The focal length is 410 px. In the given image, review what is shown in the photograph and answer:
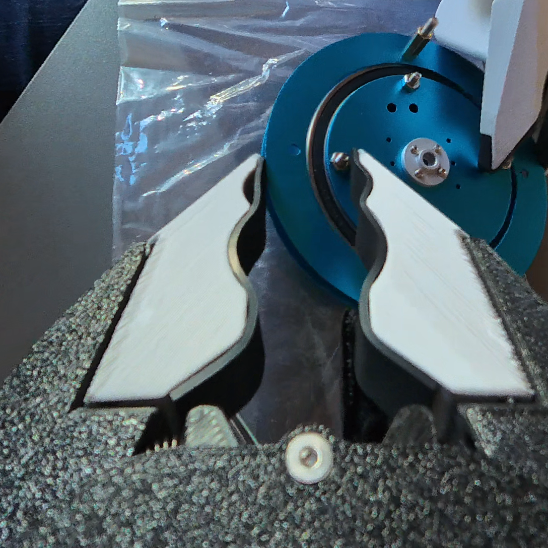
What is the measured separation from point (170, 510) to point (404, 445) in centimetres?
3.0

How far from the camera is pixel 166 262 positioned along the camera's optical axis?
3.59 inches

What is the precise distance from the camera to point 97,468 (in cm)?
6.2

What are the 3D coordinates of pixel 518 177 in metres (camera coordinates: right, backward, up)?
(0.103, -0.156, 0.041)

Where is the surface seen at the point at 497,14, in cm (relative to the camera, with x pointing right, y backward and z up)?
(7.7, -11.8, 8.9)

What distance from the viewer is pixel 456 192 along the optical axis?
0.496 feet

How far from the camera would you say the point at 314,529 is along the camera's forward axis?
2.03 inches

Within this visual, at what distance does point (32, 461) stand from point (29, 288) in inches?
4.13

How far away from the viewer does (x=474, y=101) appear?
158mm

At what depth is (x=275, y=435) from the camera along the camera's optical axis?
159 millimetres

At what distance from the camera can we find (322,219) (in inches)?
5.62

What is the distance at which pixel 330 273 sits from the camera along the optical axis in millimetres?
142

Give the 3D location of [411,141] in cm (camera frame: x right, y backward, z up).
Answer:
(5.5, -15.0, 5.4)

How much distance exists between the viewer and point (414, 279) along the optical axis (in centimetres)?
8.2
